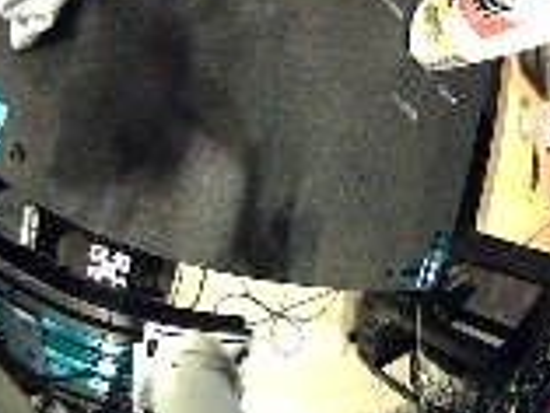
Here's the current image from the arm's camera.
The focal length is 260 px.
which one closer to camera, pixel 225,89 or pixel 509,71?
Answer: pixel 225,89
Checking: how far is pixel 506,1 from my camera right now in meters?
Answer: 0.123
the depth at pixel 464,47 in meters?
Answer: 0.179
